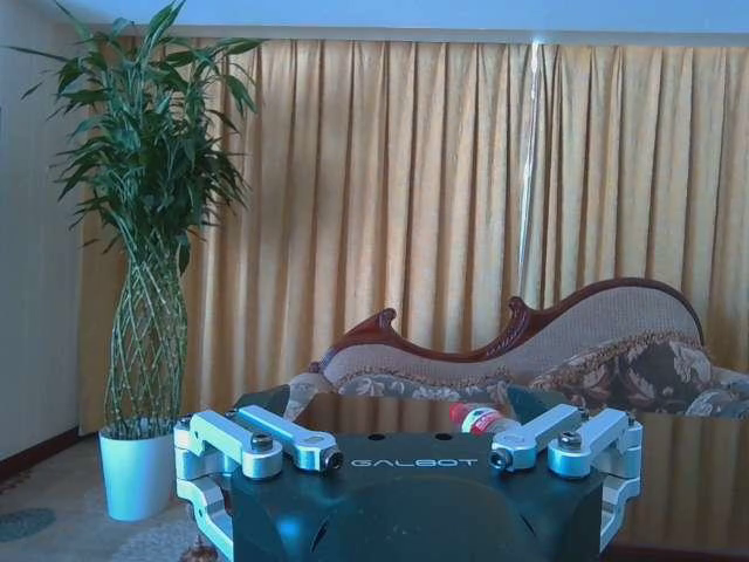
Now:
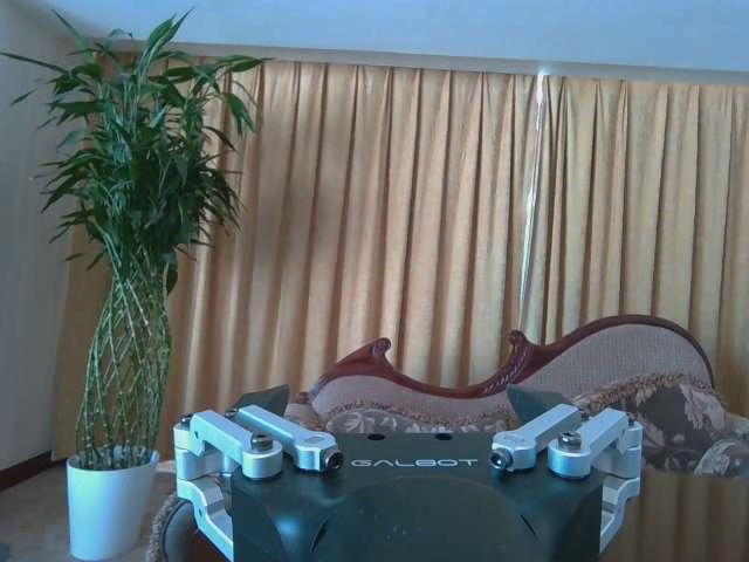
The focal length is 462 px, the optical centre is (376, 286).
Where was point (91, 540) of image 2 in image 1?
[127, 503]
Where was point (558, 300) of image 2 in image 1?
[556, 266]
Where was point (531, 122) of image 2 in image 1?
[527, 91]
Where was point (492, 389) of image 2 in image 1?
[493, 352]
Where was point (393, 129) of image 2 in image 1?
[391, 104]
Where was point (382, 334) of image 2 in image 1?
[387, 304]
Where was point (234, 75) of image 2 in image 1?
[232, 57]
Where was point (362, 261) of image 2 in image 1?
[365, 235]
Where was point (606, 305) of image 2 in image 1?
[602, 268]
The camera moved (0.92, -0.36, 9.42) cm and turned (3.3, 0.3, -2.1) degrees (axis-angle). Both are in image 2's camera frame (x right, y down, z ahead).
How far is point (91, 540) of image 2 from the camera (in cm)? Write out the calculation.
In image 1: (127, 503)
Lens distortion: small
With the camera's turn undone = (127, 503) rotated by (-3.3, -0.3, 2.1) degrees = (108, 527)
Shift in x = 108 − 91 = 17 px
Pixels from centre = 108 − 376 = -268 px
Depth = (focal length × move right − pixels from centre × move ahead) / shift = (462 × 0.92 − (-268) × 9.42) / 17 = (425.04 − (-2524.56)) / 17 = 2949.6 / 17 = 173.5 cm
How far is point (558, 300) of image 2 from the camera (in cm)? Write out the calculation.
In image 1: (556, 266)
Lens distortion: small
With the camera's turn undone = (556, 266) rotated by (-3.3, -0.3, 2.1) degrees = (553, 299)
Shift in x = 553 − 558 = -5 px, too small to triangulate
Depth by eye ≈ 247.2 cm
